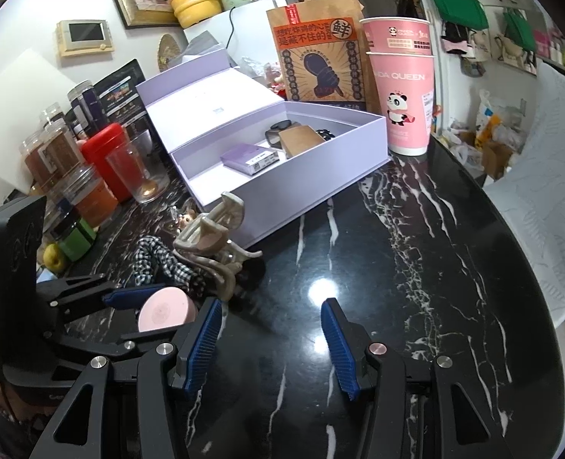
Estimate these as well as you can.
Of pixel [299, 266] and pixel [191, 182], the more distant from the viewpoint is pixel [191, 182].
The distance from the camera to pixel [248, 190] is 7.3 inches.
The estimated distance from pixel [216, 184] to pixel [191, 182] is 2.4 inches.
